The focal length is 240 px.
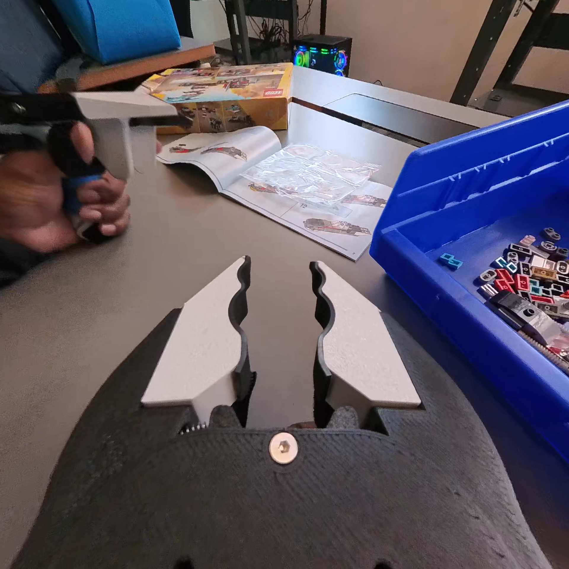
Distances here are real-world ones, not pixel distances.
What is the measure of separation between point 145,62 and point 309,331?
1088 millimetres

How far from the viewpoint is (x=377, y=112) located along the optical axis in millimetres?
426

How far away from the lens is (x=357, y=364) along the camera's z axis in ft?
0.242

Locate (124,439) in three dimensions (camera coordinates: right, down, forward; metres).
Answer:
(-0.037, 0.036, 0.055)

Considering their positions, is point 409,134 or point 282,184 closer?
point 282,184

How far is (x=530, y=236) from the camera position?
0.223 metres

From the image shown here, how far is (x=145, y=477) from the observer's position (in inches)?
1.80

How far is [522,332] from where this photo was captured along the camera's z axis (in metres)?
0.161

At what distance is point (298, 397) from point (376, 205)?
0.224 metres

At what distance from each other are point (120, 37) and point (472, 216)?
1117mm

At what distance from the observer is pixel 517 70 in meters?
1.403

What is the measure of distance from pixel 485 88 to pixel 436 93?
0.381 meters

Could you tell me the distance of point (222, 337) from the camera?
82 mm

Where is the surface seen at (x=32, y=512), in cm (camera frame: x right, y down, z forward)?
(-14.4, 13.0, 13.6)

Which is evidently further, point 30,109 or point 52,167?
point 52,167

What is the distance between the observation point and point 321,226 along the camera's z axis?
261 mm

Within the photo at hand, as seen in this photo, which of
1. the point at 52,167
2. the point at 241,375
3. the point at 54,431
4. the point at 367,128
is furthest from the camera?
the point at 367,128
